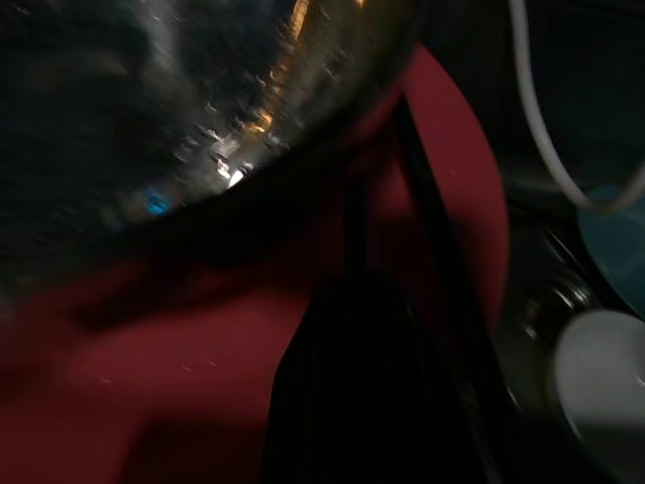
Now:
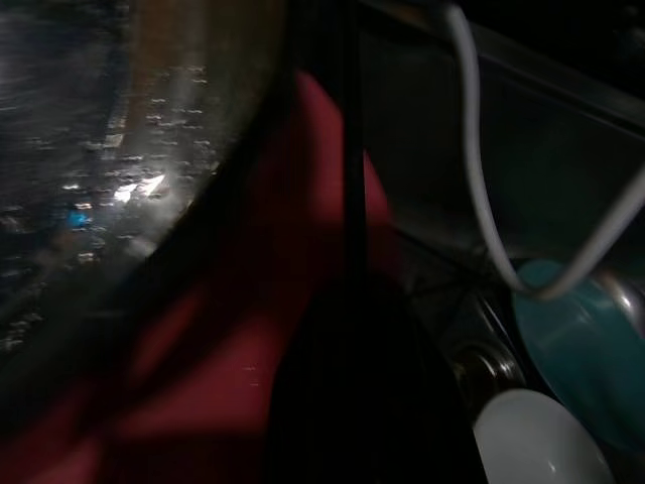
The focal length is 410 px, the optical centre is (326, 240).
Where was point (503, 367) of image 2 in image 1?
[578, 296]
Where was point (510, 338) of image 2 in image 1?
[581, 266]
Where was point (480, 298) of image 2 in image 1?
[546, 232]
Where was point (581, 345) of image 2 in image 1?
out of view
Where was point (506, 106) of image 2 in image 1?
[556, 33]
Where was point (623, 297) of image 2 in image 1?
out of view
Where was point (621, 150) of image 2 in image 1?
out of view
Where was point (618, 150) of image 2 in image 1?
out of view
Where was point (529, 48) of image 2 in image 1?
out of view
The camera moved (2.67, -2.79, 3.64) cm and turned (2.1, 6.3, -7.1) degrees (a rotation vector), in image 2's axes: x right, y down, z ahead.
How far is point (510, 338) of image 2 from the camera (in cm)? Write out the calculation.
In image 1: (581, 266)
Lens distortion: small
Corrected for the turn = (581, 266) rotated by (-2.1, -6.3, 7.1) degrees = (518, 306)
Shift in y = 306 − 338 = -32 px
Pixels from centre = 306 − 240 = 66 px
Depth = (focal length × move down − pixels from centre × move ahead) ÷ shift = (410 × (-2.79) − 66 × 3.64) ÷ (-32) = (-1143.9 − 240.24) ÷ (-32) = -1384.14 ÷ (-32) = 43.3 cm
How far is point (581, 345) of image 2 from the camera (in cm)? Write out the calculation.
In image 1: out of view, so can't triangulate
Depth ≈ 44.4 cm
